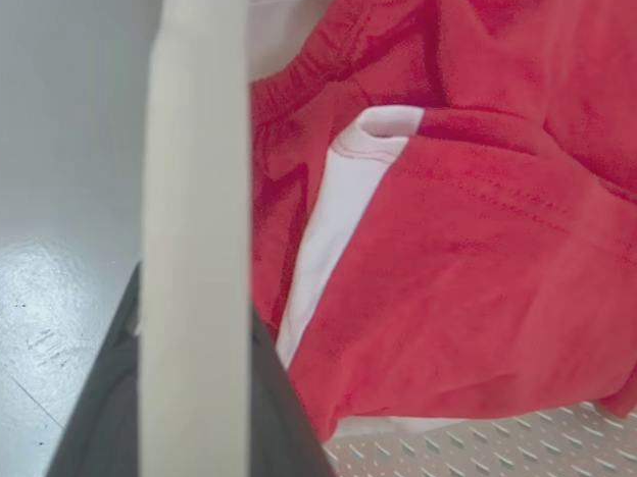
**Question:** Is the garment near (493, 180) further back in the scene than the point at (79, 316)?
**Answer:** no

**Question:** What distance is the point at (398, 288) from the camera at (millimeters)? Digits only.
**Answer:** 160

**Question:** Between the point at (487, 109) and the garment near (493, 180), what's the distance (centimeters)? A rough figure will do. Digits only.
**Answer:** 2

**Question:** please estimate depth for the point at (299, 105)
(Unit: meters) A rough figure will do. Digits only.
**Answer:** 0.16

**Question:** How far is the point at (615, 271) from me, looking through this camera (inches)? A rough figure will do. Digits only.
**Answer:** 7

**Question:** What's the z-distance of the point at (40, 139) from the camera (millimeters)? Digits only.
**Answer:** 159

